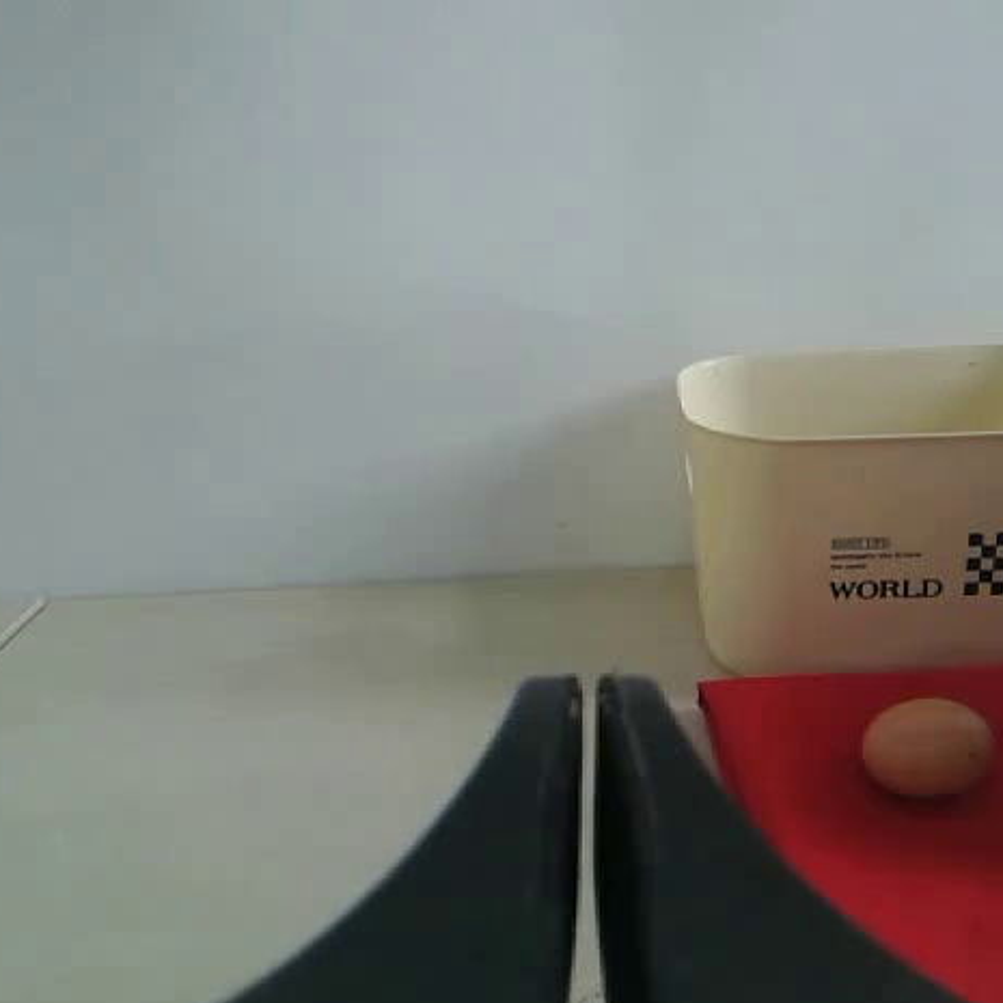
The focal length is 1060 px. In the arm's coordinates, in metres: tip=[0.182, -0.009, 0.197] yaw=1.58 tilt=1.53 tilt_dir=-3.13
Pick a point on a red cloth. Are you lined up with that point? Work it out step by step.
Red cloth: pixel (980, 885)
Where the gripper would land if lowered vertically: below the picture
Error right in the picture: about 0.134 m
Error up in the picture: about 0.213 m
Picture right, in the arm's axes = (cos(yaw), sin(yaw)) = (cos(1.58), sin(1.58)) = (-0.009, 1.000)
Picture up, in the arm's axes = (-sin(yaw), cos(yaw)) = (-1.000, -0.009)
Move = error right * picture right + error up * picture up = 0.134 * (-0.009, 1.000) + 0.213 * (-1.000, -0.009) = (-0.214, 0.132) m
Goal = tip + move = (0.182, -0.009) + (-0.214, 0.132) = (-0.032, 0.123) m
Length of the move = sqrt((-0.214)^2 + 0.132^2) = 0.251 m
Lined up (within 0.02 m)? 0.251 >= 0.02, so no
